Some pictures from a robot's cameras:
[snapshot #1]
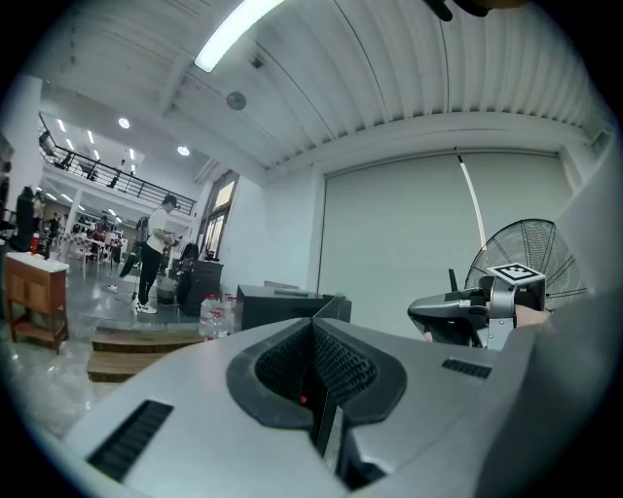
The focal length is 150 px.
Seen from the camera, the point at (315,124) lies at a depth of 1.64 m.
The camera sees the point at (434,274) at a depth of 1.19 m.
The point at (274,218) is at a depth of 2.29 m.
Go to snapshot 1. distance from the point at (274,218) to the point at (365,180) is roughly 1.46 m
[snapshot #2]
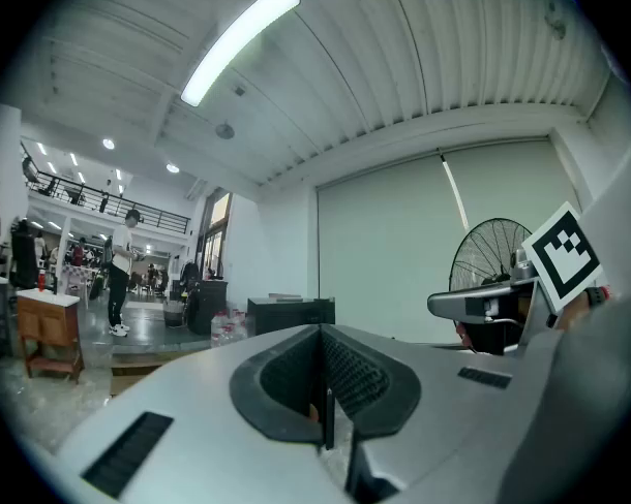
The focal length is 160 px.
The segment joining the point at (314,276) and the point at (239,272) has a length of 1.71 m.
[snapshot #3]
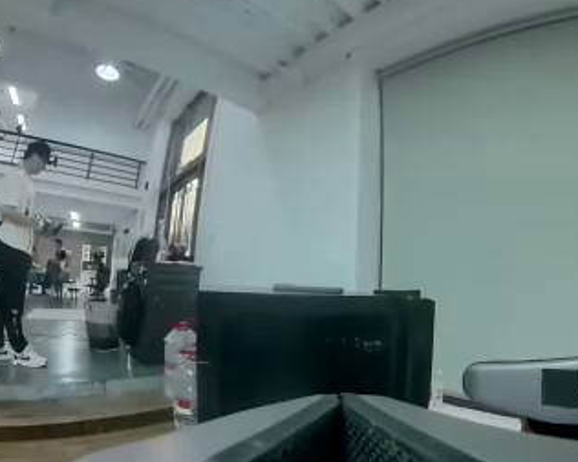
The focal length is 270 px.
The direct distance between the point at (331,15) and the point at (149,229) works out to 6.09 m.
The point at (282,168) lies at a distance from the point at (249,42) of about 1.19 m.
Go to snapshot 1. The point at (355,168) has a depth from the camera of 1.95 m.
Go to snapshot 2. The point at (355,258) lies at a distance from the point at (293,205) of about 1.30 m.
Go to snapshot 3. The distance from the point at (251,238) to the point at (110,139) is 5.81 m.
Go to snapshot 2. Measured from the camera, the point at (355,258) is 1.95 m away.
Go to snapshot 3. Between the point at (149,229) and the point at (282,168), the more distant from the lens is the point at (149,229).
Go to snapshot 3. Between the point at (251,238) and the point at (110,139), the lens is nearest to the point at (251,238).
